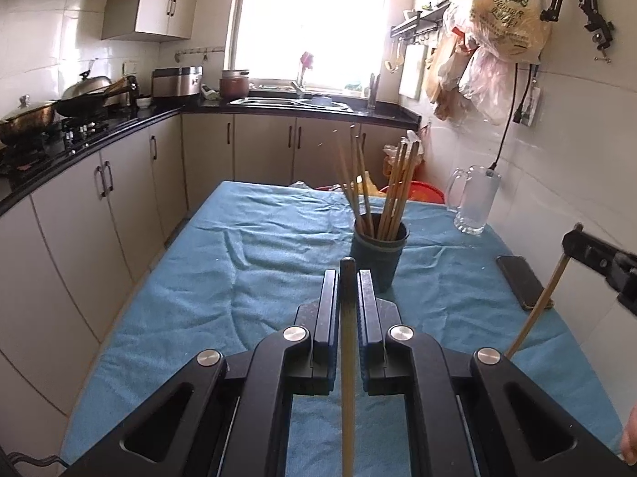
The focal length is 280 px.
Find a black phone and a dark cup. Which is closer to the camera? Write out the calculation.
Black phone: at (526, 285), depth ~ 45.2 cm
Dark cup: at (376, 255), depth ~ 37.5 cm
Depths: 37.5 < 45.2
Answer: dark cup
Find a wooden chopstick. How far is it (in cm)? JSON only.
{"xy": [399, 212], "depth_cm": 41.7}
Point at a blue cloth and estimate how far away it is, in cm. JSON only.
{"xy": [255, 251], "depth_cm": 45.8}
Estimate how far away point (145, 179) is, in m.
1.119
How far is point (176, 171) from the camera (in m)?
1.482
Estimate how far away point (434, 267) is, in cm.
49.3
